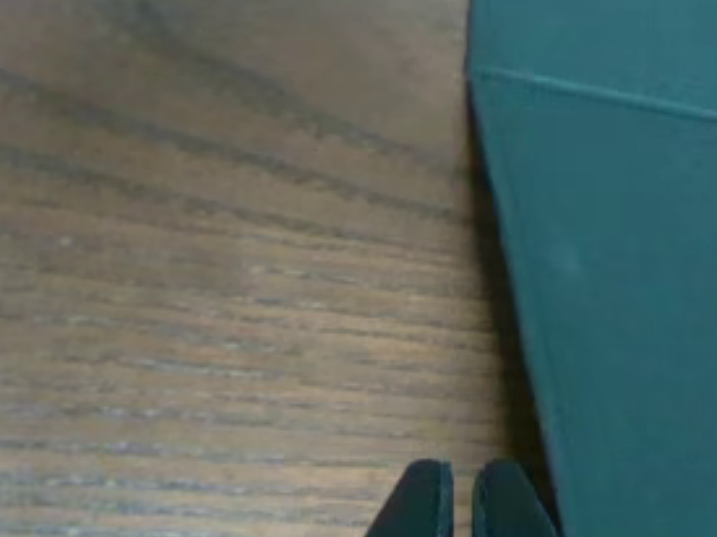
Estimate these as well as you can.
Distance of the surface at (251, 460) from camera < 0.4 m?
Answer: yes
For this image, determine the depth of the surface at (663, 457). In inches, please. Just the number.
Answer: 7.0
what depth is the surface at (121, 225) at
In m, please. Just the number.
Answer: 0.198
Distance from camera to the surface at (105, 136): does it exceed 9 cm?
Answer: yes
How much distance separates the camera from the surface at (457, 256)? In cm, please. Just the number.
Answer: 22.3
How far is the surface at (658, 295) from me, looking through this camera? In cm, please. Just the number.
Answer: 20.3
